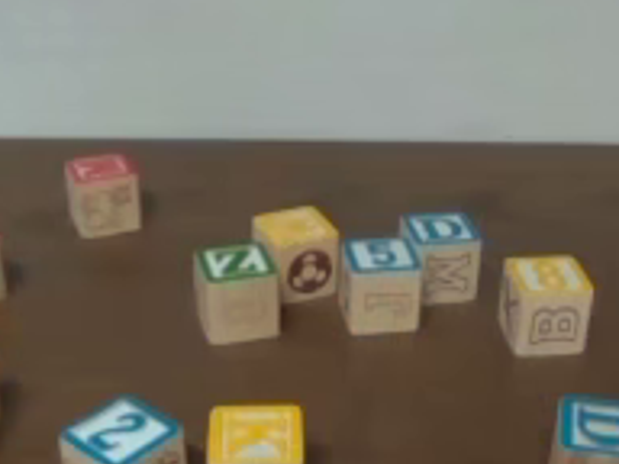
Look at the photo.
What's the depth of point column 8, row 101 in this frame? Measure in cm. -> 62.0 centimeters
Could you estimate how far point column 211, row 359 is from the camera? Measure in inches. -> 16.9 inches
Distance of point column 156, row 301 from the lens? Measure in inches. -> 18.5 inches
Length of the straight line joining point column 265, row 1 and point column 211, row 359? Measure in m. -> 0.246 meters
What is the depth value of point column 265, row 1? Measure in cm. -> 59.5 centimeters
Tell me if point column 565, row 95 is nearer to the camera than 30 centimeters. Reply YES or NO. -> NO
